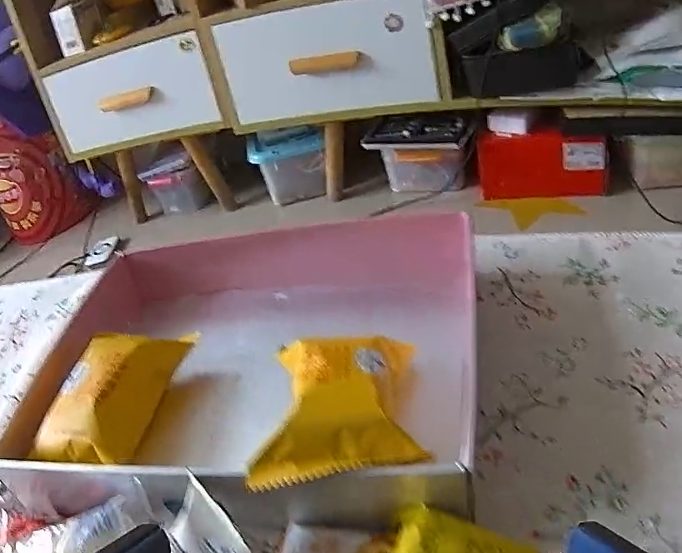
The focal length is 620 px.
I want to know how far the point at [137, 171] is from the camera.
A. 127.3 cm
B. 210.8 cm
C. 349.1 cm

A

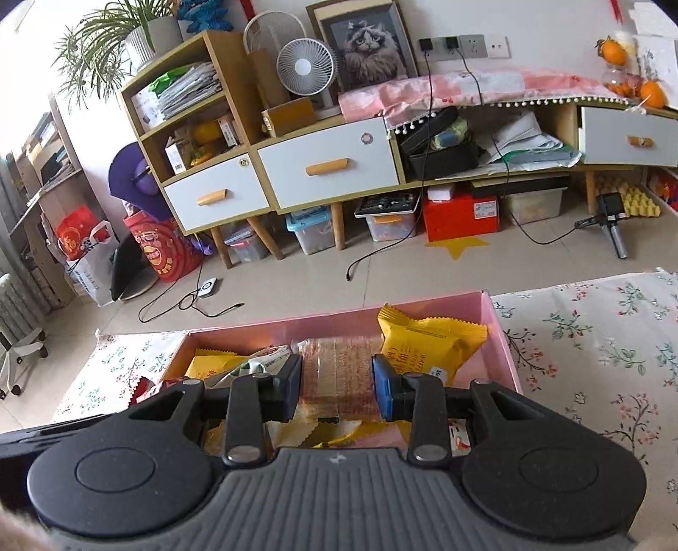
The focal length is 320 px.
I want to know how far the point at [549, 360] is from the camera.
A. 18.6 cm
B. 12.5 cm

A

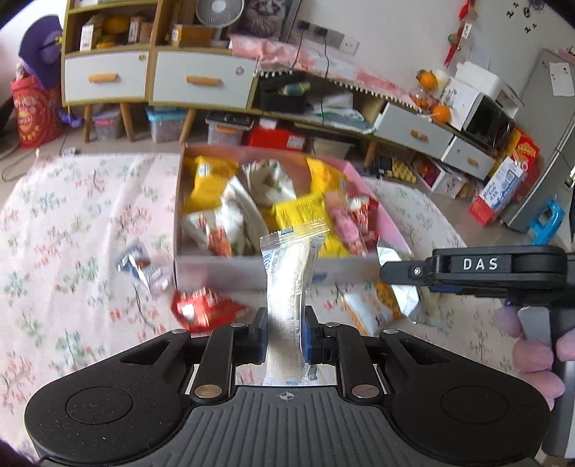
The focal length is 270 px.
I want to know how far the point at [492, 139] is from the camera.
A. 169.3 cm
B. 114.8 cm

B

